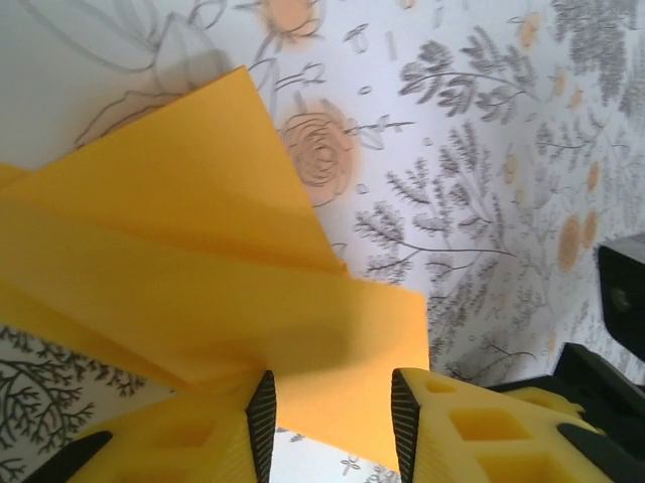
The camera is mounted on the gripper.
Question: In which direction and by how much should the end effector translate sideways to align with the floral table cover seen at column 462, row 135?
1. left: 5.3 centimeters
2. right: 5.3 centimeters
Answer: 2. right: 5.3 centimeters

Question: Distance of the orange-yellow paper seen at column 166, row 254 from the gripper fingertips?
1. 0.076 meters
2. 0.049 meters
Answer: 2. 0.049 meters

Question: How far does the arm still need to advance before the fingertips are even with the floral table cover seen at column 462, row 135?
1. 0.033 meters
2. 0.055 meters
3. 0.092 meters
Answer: 3. 0.092 meters

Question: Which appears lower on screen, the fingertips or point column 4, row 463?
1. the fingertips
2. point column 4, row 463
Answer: 2. point column 4, row 463

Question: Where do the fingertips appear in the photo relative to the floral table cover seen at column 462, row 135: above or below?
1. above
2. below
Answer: 2. below

